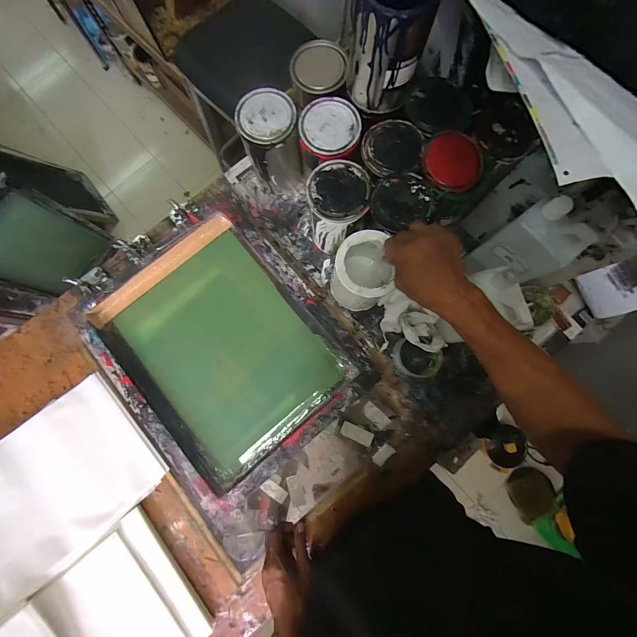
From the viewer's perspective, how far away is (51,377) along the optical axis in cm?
57.3

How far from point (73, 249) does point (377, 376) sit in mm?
1442

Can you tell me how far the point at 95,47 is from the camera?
1444 mm

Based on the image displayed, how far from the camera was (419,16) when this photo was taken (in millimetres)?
351

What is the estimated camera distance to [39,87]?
5.117ft

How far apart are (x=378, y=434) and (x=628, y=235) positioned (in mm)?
495

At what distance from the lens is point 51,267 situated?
120.6cm

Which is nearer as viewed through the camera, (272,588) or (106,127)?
(272,588)

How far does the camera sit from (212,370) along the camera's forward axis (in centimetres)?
57.7

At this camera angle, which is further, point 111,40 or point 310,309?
point 111,40

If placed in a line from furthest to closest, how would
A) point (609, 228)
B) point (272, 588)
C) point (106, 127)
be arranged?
point (106, 127) > point (272, 588) > point (609, 228)

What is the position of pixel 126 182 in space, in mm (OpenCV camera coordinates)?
(-1022, -723, 1492)

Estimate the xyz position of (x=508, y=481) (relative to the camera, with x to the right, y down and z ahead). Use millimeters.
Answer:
(817, 698, 1203)

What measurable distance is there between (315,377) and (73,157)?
71.06 inches

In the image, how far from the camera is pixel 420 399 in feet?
1.830

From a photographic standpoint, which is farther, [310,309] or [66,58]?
[66,58]

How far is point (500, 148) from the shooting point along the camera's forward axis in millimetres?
472

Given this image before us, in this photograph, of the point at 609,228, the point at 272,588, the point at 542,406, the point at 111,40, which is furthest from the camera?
the point at 111,40

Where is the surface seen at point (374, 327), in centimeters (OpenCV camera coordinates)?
(11.6, 1.8, 57.8)

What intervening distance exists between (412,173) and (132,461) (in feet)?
2.435

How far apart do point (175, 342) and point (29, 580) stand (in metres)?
0.446

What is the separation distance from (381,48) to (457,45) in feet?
0.778

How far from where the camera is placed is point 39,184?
1372 mm
